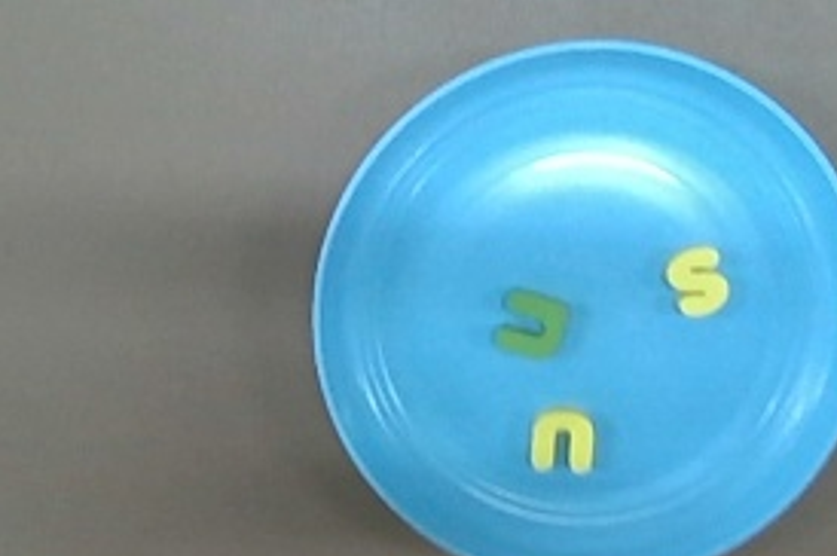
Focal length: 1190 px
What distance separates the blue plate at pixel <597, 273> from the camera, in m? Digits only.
0.437

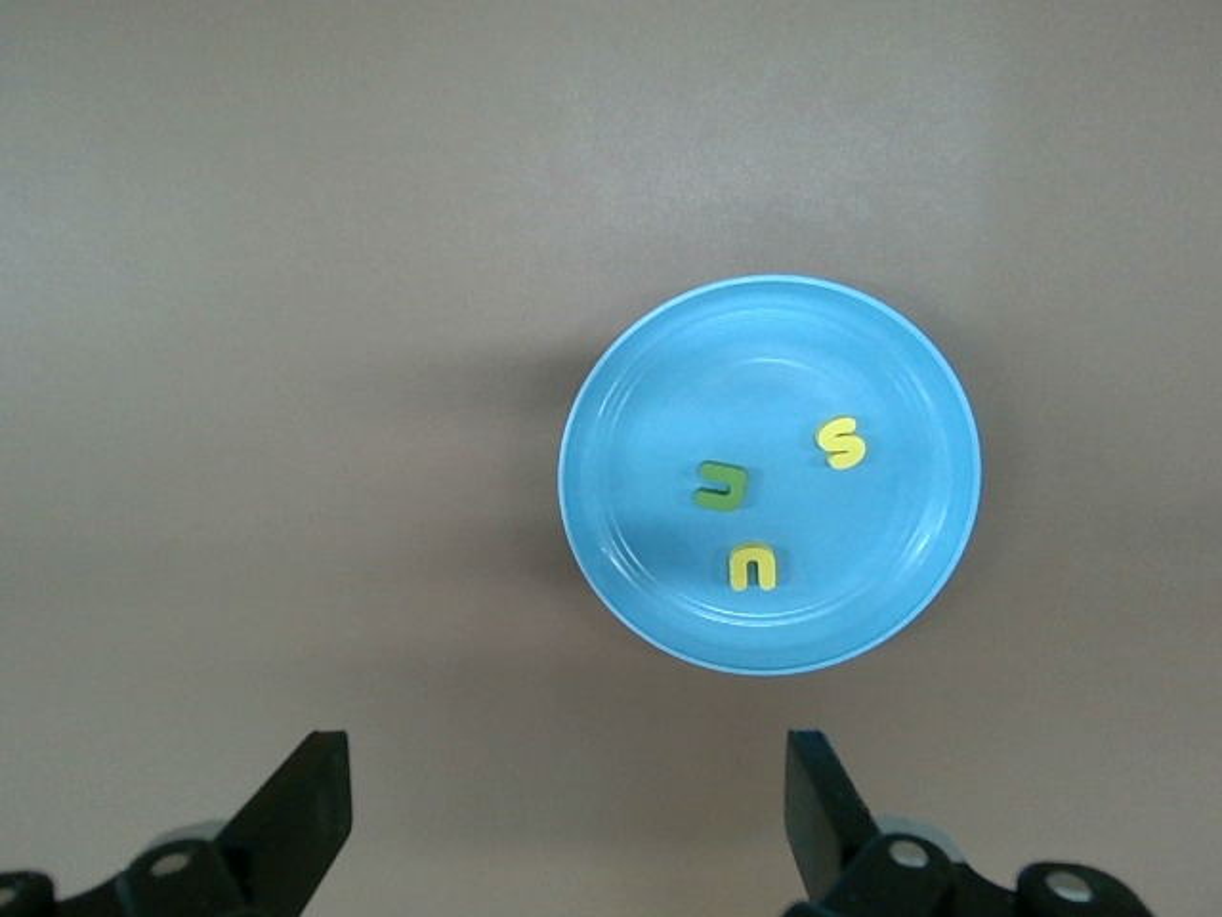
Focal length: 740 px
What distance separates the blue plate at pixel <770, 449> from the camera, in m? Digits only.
0.368

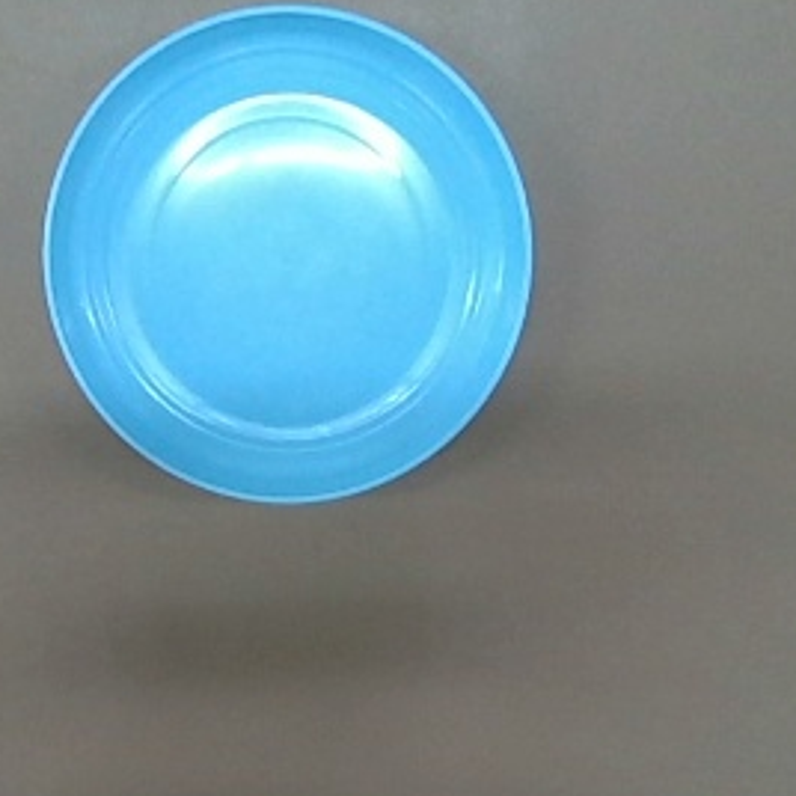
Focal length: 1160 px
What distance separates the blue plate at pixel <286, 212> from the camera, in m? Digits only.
0.481

